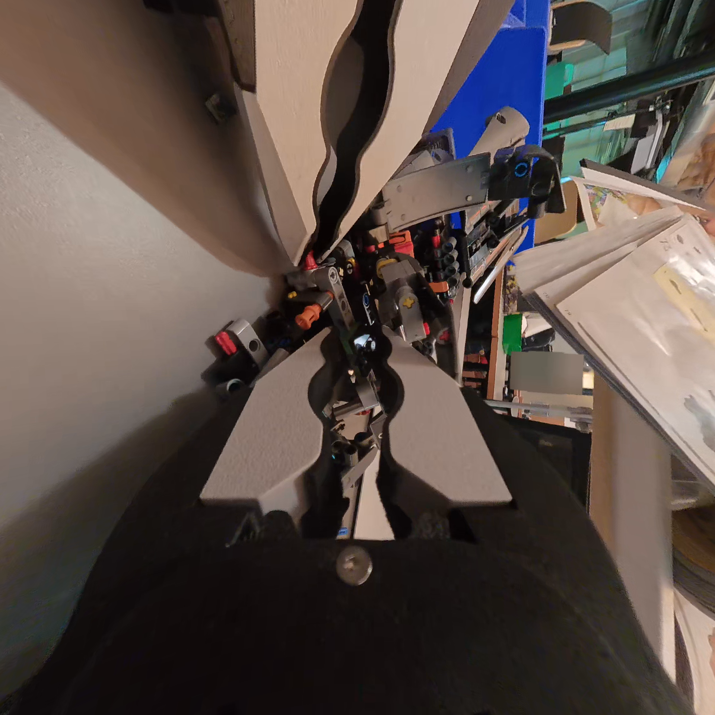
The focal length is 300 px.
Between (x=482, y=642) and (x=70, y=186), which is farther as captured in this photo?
(x=70, y=186)

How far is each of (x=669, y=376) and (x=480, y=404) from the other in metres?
0.13

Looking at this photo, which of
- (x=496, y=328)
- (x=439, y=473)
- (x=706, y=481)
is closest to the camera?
(x=439, y=473)

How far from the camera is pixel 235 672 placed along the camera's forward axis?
39 millimetres

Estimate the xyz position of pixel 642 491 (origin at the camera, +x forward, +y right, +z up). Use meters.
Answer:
(0.178, 0.169, -0.080)

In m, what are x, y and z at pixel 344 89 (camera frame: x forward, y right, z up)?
(0.113, -0.005, 0.101)

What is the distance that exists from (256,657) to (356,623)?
0.01 m

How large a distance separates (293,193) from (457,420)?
8.8cm

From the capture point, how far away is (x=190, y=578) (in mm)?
47

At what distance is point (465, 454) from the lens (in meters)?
0.07

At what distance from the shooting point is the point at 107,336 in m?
0.09

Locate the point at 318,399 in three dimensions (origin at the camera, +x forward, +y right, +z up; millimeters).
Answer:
(97, -12, -14)

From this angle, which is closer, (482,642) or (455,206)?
(482,642)

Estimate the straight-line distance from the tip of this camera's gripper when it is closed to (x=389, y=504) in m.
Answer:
0.18

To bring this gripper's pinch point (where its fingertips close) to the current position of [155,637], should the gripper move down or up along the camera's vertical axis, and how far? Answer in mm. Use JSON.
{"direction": "down", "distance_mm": 54}

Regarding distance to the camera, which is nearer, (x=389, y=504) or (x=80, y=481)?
(x=80, y=481)

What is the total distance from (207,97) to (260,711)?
162 millimetres

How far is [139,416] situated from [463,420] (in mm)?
100

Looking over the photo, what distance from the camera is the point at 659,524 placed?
169 mm

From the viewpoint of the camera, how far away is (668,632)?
0.514ft

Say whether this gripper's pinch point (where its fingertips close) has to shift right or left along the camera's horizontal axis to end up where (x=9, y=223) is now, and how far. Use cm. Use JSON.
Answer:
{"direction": "left", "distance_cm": 8.2}

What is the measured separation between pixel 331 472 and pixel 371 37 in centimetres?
16.1

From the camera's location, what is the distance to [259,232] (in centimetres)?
13.4

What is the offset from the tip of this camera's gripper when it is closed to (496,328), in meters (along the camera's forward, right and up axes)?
(1.444, 0.742, 0.141)

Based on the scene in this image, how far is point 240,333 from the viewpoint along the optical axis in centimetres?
11.9

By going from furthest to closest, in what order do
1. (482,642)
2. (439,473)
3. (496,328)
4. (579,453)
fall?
(496,328)
(579,453)
(439,473)
(482,642)

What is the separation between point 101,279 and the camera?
0.09 m
